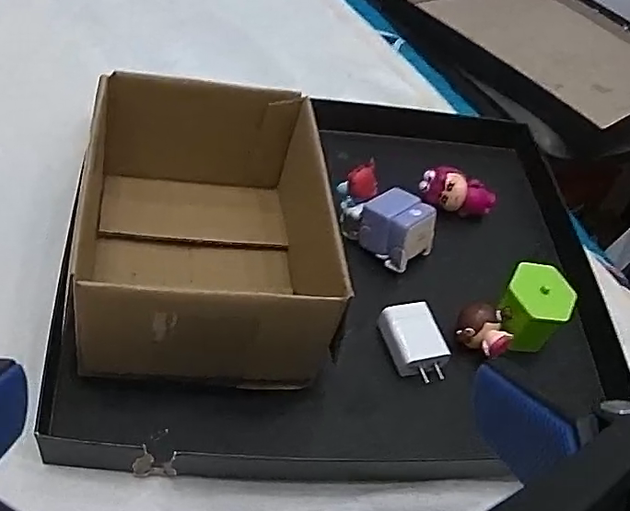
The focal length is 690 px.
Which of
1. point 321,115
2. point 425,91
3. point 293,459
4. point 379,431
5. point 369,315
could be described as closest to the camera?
point 293,459

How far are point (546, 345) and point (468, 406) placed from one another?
0.315 ft

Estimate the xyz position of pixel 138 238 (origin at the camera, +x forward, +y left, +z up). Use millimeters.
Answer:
(467, 122, 11)

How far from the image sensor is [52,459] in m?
0.35

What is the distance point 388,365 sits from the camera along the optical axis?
460 millimetres

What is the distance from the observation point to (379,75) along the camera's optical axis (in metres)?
0.69

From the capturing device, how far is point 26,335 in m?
0.41

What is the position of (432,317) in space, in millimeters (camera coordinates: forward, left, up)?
(500, -86, -46)

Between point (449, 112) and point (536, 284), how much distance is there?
0.817 ft

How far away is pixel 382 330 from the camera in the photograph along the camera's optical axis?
0.47 m

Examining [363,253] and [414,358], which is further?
[363,253]

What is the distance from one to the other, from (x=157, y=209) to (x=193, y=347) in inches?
6.06

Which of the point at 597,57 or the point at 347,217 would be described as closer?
the point at 347,217

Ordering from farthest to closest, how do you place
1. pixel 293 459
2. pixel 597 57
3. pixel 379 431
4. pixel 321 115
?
pixel 597 57, pixel 321 115, pixel 379 431, pixel 293 459

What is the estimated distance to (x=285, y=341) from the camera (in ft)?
1.23

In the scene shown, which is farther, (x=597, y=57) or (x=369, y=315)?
(x=597, y=57)

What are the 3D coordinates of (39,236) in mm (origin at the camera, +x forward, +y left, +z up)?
(465, 197, 12)

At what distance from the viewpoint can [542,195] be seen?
604 millimetres

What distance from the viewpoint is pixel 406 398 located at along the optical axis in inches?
17.60

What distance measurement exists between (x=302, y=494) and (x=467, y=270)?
235 millimetres

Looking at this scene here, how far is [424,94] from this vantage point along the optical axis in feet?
2.22

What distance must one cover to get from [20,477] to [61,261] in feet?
0.54

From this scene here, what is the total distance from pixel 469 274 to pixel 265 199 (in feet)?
0.56
